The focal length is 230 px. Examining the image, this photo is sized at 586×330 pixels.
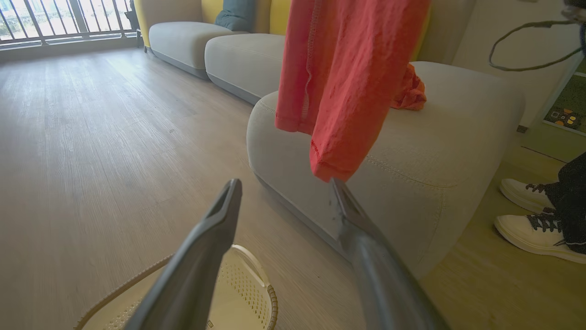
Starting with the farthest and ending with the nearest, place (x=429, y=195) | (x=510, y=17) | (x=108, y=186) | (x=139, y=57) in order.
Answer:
(x=139, y=57) > (x=510, y=17) > (x=108, y=186) > (x=429, y=195)

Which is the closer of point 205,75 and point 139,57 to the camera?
point 205,75

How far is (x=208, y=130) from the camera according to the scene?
1.172m

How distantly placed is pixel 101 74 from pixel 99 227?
1.856 metres

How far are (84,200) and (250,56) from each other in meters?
0.976

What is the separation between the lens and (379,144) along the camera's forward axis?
0.423 m

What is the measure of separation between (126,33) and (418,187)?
3793mm

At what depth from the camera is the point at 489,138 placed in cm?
48.3

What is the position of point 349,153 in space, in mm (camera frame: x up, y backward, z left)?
(4, -168, -44)

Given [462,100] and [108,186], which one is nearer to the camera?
[462,100]

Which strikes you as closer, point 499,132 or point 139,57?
point 499,132

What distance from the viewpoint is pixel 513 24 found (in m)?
1.109

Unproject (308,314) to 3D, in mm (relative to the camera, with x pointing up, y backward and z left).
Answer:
(-348, -496, -39)

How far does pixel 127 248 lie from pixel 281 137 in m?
0.521

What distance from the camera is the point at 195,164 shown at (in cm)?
92.9

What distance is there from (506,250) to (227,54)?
1568 mm

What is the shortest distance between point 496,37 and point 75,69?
3.204 meters

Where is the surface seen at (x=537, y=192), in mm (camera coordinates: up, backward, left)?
(-125, -783, -906)

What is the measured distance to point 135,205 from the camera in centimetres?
73.3

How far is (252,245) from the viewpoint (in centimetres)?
63.1

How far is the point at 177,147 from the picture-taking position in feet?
3.363

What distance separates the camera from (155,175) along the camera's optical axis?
0.862 m

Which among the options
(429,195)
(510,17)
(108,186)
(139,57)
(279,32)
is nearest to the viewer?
(429,195)
